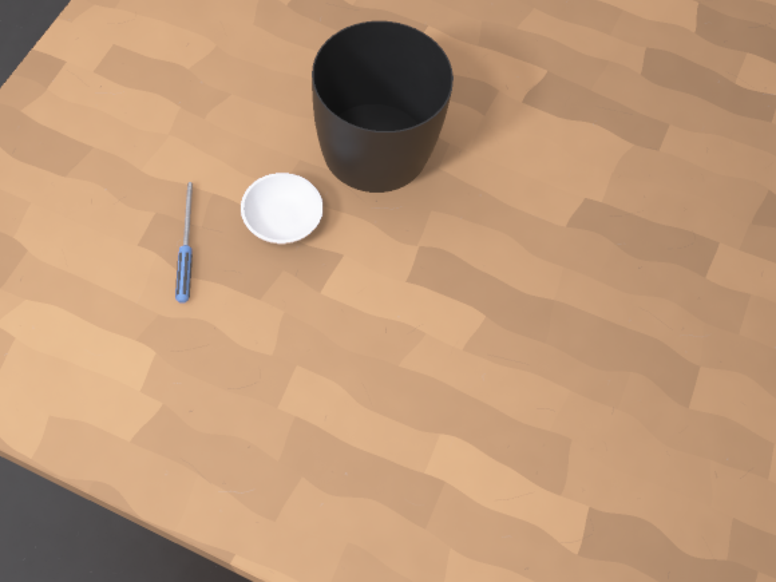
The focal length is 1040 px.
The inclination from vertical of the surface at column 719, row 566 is 90 degrees.
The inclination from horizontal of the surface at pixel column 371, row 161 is 86 degrees.
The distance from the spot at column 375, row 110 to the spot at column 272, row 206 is 6.6 inches.
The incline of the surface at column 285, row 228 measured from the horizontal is 2 degrees.
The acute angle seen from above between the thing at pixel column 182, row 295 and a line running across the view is 88 degrees.
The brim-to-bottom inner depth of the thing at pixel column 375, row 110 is 4.7 inches.
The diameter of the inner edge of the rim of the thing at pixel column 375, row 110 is 5.3 inches.
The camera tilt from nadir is 27 degrees.
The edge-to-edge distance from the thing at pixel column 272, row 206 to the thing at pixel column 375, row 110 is 1.2 inches.
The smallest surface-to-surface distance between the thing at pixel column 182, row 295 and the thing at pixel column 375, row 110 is 5.5 inches.
